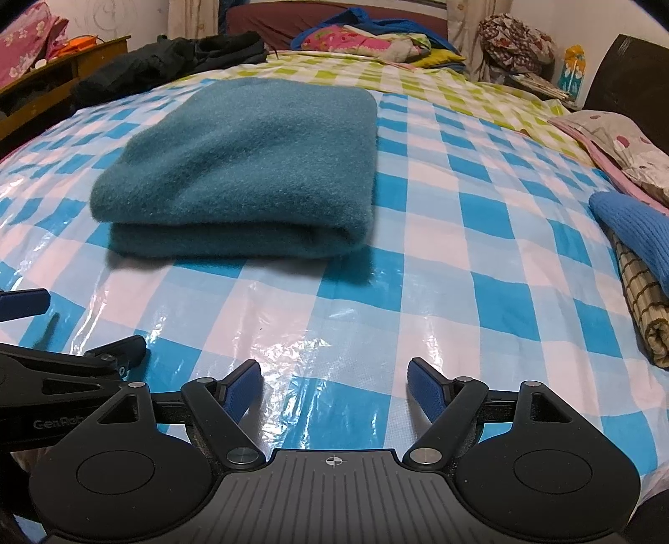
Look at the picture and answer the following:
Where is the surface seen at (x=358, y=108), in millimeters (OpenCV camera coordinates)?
(22, -175, 267)

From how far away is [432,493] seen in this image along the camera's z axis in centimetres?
4.6

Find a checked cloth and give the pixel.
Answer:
(644, 309)

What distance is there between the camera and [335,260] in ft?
0.71

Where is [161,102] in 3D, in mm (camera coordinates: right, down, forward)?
(-368, -393, 496)

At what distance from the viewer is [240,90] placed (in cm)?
27.0

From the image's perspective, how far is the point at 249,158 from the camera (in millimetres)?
204

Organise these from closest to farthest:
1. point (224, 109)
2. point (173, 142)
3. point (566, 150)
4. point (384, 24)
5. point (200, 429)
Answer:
point (200, 429) < point (173, 142) < point (224, 109) < point (566, 150) < point (384, 24)

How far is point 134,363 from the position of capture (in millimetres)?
141

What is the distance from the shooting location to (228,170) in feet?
0.63

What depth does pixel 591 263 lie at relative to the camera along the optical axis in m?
0.25

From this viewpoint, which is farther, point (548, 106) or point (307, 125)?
point (548, 106)

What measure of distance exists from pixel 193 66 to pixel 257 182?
2.949ft

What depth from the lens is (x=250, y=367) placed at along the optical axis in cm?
11.8

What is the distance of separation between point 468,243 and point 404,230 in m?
0.06

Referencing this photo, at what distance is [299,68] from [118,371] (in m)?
0.85

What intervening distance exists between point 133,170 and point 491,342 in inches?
11.04

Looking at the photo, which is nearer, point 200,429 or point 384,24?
point 200,429
